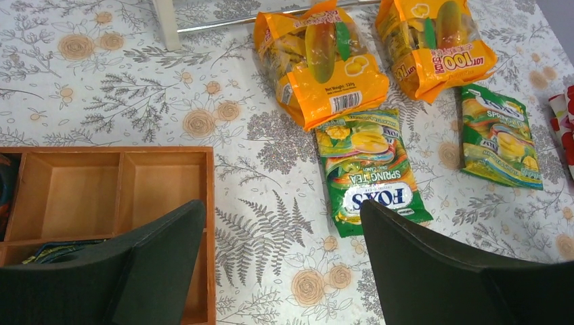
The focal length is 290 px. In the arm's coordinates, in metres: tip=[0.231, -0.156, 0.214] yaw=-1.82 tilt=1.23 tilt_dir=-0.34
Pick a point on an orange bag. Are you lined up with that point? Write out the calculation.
Orange bag: at (325, 76)
Spot straight below the gripper: (245, 239)
Offset right in the image ≈ 0.082 m
Offset up in the image ≈ 0.190 m
Image right, in the arm's axes = (cos(yaw), sin(yaw)) = (cos(-1.82), sin(-1.82)) = (-0.247, -0.969)
Image up, in the arm's axes = (-sin(yaw), cos(yaw)) = (0.969, -0.247)
Move = offset right × image right + offset up × image up = 0.082 × (-0.247, -0.969) + 0.190 × (0.969, -0.247) = (0.164, -0.126) m
Goal = tip + move = (0.231, -0.156) + (0.164, -0.126) = (0.395, -0.282) m
Distance to move = √(0.164² + (-0.126)²) = 0.207 m
Lined up (within 0.02 m)? 0.207 ≥ 0.02, so no
